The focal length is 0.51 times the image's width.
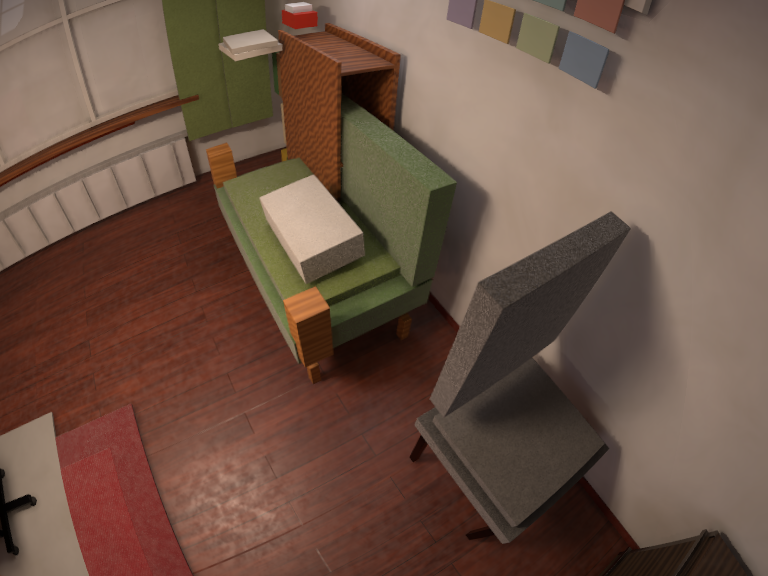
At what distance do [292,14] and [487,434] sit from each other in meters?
2.294

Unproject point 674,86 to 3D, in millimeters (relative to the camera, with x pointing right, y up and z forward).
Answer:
(776, 539, 749)

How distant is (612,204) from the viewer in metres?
1.101

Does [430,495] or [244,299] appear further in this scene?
[244,299]

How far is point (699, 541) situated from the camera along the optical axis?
932 millimetres

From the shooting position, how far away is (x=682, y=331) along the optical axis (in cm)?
100.9

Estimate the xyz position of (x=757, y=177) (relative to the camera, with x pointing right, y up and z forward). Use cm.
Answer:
(94.2, 27.9, 64.2)

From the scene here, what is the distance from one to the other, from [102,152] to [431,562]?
3.501 m

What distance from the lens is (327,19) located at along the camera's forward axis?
2.086m

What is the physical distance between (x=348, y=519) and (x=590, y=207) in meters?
1.638

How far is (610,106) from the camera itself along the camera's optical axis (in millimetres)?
956

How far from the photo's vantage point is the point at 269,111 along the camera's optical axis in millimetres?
2875

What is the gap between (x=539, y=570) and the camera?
1432 millimetres

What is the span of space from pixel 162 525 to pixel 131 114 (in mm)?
2669

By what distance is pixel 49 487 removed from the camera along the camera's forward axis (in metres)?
1.385

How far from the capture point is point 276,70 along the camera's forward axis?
2186mm

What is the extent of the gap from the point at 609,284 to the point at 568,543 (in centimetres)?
131.8

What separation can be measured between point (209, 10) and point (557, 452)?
3.198 metres

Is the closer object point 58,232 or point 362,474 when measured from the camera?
point 362,474

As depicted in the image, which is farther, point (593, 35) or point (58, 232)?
point (58, 232)

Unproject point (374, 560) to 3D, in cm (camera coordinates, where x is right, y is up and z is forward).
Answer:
(-4.3, -122.0, 146.6)

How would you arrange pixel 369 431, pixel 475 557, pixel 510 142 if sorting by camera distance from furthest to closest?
pixel 369 431
pixel 475 557
pixel 510 142

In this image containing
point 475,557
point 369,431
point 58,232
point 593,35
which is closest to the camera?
point 593,35
